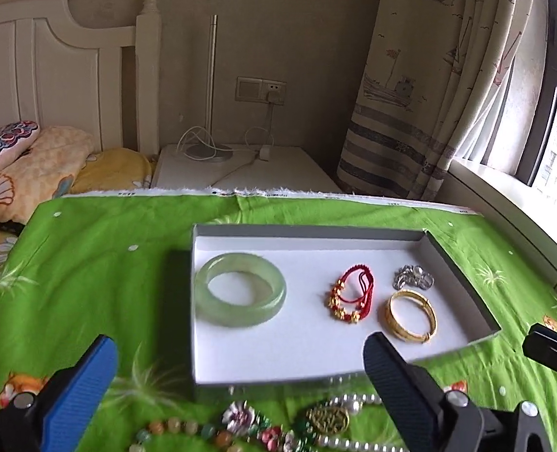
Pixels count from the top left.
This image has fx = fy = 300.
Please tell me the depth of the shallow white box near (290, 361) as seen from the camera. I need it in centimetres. 20.7
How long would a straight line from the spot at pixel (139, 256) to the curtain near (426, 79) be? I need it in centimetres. 82.8
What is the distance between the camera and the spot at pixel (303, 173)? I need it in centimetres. 90.0
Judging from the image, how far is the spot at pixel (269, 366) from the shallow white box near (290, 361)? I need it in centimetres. 1.7
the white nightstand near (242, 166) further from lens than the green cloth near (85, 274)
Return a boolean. true
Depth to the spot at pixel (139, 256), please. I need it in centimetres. 27.3
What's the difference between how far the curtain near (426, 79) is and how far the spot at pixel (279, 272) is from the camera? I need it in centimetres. 43.1
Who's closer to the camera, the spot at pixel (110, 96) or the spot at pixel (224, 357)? spot at pixel (224, 357)
